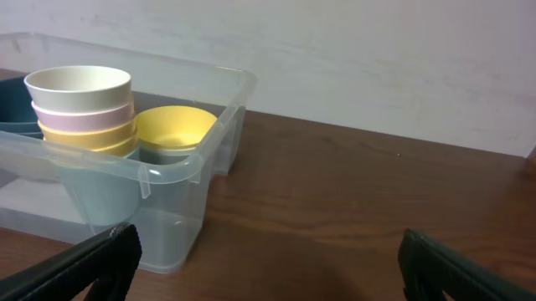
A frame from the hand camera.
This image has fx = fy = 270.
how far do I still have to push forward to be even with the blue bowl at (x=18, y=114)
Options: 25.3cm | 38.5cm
25.3cm
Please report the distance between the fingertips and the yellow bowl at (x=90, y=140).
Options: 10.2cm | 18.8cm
18.8cm
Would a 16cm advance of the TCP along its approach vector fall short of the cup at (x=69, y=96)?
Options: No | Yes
No
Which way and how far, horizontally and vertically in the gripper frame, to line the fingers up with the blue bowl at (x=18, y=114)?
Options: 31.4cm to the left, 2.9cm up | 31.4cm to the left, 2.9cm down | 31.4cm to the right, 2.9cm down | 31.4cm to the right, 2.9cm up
31.4cm to the left, 2.9cm down
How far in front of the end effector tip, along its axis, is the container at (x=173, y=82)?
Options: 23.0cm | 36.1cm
36.1cm
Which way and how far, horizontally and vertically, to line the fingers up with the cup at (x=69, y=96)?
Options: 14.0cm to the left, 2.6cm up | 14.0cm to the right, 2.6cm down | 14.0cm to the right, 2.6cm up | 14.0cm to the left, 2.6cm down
14.0cm to the left, 2.6cm up
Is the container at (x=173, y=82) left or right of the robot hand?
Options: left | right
left
